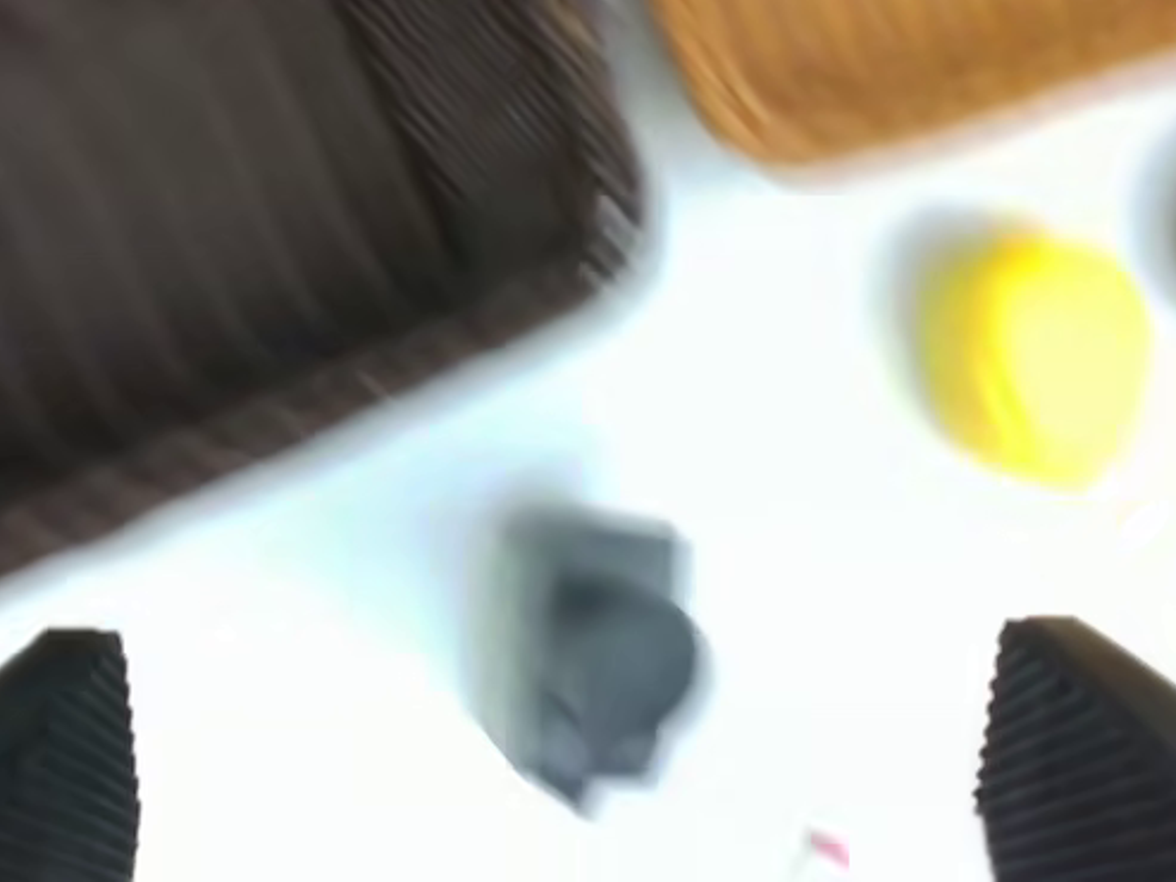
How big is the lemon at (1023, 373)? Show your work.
Physical size ≈ 7.2 cm
Edges: (1001, 470), (1056, 233)
Size in pixels = √((1056 − 1001)² + (470 − 233)²) = 243 px
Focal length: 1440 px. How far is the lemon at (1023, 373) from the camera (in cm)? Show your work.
Depth = focal length × physical size / size in pixels = 1440 × 7.2 / 243 = 42.7 cm
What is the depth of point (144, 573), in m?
0.410
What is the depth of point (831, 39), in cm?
45.9
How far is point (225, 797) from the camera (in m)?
0.409
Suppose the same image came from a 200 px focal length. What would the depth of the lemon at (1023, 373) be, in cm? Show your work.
Depth = focal length × physical size / size in pixels = 200 × 7.2 / 243 = 5.9 cm
